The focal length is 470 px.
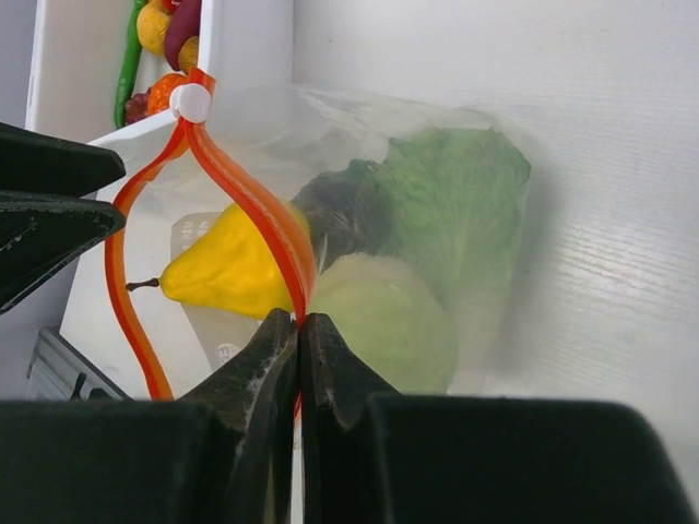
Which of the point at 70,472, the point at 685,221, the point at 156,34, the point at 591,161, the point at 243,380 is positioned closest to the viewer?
the point at 70,472

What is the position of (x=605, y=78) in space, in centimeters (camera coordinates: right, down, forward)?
(18.0, -13.0, 34.7)

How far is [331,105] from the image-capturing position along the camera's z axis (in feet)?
1.470

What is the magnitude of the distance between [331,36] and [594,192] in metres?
0.296

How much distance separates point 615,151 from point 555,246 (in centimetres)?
7.5

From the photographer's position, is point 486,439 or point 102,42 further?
point 102,42

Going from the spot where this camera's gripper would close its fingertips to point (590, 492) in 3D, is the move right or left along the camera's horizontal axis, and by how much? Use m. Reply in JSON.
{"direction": "right", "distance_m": 0.031}

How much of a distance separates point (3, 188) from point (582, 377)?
1.217 ft

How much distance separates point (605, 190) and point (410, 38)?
0.217 m

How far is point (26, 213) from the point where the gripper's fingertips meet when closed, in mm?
138

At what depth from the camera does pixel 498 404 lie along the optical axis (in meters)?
0.035

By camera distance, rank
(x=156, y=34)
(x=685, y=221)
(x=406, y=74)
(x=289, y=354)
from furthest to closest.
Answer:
1. (x=156, y=34)
2. (x=406, y=74)
3. (x=685, y=221)
4. (x=289, y=354)

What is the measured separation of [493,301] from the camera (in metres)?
0.357

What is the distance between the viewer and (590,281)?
33.7 centimetres

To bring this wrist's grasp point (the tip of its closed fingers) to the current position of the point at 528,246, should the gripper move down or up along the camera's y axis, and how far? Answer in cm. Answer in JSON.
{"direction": "up", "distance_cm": 2.9}

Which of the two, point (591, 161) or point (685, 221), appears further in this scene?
point (591, 161)

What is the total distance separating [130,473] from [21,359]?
88.3 centimetres

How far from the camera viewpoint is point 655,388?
0.312m

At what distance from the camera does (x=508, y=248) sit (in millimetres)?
357

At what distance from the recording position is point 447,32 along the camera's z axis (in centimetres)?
41.4

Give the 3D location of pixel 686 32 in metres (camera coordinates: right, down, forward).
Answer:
(0.220, -0.151, 0.326)

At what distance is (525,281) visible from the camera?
0.358 metres

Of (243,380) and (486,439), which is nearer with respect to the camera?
(486,439)

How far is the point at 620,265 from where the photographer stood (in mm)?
329

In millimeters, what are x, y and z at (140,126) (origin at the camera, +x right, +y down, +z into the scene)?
(-181, -118, 392)

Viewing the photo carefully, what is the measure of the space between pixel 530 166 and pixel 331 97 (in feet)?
0.651

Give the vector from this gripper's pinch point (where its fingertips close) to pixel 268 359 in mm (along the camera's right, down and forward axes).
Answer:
(-1, 3, -49)
